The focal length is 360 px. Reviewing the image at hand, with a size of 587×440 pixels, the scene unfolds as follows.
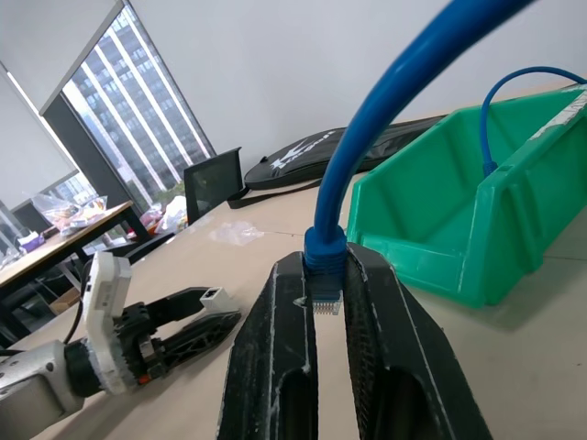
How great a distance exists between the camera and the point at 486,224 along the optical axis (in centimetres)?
17.5

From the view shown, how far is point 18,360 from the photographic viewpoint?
0.275 m

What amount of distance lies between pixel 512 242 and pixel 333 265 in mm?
149

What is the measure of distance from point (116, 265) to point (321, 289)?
0.222 meters

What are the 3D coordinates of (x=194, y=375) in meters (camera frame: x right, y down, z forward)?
(-0.074, 0.124, 0.285)

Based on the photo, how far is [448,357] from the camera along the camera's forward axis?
0.061 m

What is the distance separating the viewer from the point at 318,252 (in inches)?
3.49

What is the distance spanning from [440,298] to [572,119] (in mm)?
128

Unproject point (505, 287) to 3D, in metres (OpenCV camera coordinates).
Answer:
(0.121, 0.038, 0.200)

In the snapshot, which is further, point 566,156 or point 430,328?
point 566,156

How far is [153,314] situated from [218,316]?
6.3 centimetres

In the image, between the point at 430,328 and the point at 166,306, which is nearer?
the point at 430,328

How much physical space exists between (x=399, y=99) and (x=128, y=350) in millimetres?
291

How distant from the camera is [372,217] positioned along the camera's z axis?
266mm

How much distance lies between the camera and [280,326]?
66 millimetres

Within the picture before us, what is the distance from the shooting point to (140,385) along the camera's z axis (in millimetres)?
301

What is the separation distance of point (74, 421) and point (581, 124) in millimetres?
432

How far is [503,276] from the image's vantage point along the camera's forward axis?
196mm

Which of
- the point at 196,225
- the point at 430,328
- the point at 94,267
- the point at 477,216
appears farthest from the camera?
the point at 196,225

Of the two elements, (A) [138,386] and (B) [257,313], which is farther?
(A) [138,386]

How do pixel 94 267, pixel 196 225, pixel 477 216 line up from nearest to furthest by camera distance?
1. pixel 477 216
2. pixel 94 267
3. pixel 196 225

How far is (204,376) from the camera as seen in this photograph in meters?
0.279

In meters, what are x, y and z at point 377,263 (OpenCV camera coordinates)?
(0.020, 0.010, 0.081)
